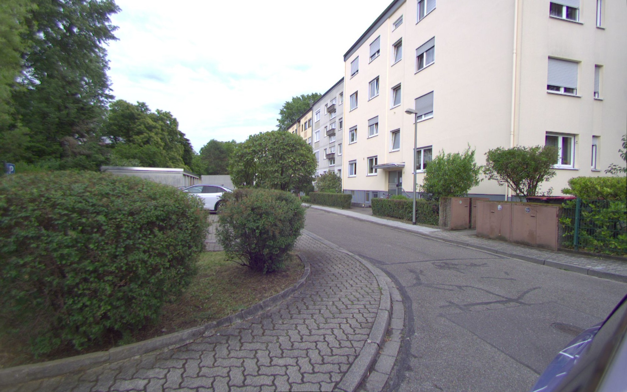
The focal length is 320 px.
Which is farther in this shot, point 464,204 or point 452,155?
point 452,155

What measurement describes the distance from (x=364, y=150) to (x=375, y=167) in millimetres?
3827

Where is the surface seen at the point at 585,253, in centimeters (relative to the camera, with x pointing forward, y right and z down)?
(720, 613, 131)

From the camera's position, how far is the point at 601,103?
42.6 feet

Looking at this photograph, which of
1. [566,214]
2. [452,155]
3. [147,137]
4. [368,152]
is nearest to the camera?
[566,214]

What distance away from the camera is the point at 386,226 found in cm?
1306

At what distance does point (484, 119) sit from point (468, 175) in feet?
10.8

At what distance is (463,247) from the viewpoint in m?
8.45

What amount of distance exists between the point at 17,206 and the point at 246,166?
4788 millimetres

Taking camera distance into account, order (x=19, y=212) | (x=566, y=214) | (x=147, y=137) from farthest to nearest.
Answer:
1. (x=147, y=137)
2. (x=566, y=214)
3. (x=19, y=212)

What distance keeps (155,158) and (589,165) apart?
41.8 metres

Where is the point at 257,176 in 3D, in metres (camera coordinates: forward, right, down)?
(7.53, -1.21, -0.36)

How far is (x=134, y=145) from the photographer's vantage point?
43233mm

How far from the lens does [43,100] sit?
1916 cm

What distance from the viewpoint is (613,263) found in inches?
253

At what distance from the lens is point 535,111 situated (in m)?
12.1

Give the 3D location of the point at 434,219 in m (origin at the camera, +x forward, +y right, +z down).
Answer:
(12.22, 4.73, 1.00)

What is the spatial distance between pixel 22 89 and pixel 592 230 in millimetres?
13060

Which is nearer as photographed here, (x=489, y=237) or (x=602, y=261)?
(x=602, y=261)

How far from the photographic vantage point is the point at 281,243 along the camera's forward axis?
8.61m

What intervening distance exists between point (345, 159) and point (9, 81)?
82.2 ft

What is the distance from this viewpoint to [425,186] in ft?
42.6

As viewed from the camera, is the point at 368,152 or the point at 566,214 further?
the point at 368,152
